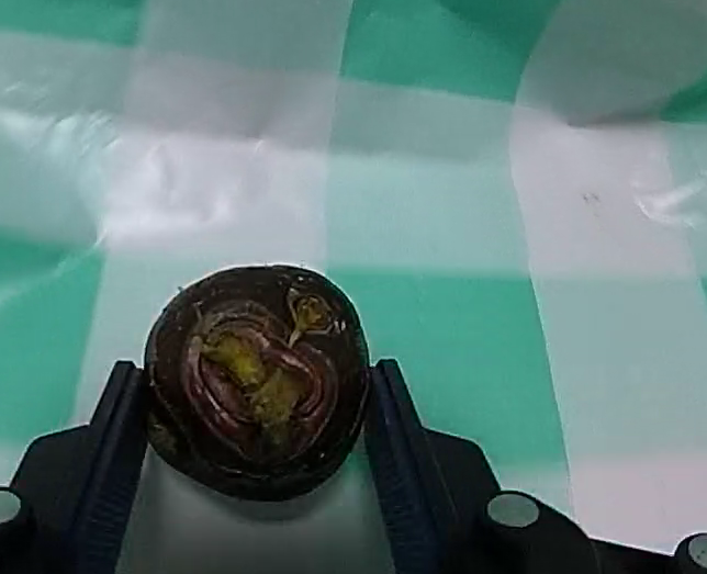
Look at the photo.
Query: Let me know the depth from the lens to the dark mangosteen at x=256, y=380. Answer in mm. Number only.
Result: 106
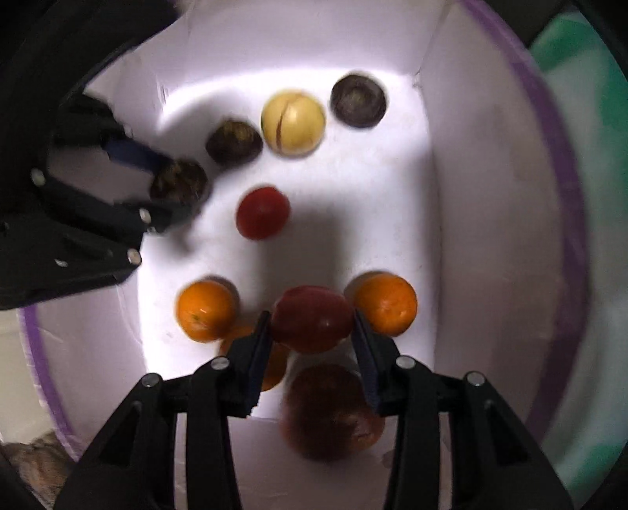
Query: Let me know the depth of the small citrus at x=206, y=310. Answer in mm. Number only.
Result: 125
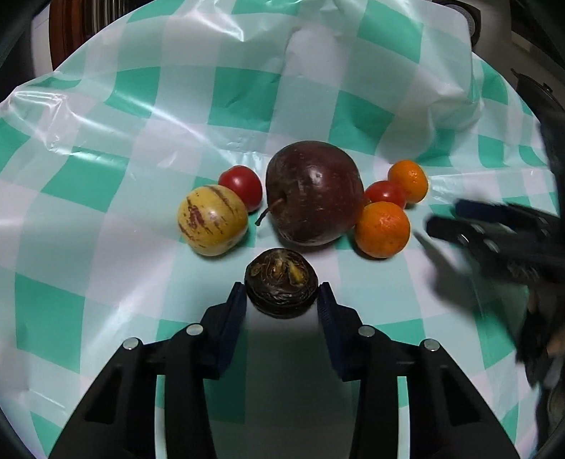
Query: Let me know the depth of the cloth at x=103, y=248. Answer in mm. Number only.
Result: 103
